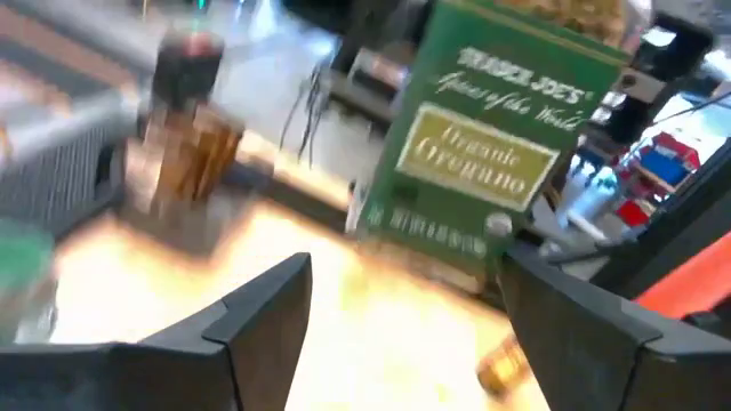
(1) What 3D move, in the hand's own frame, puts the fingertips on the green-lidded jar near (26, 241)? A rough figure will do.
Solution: 25cm left; 5cm down; 13cm forward.
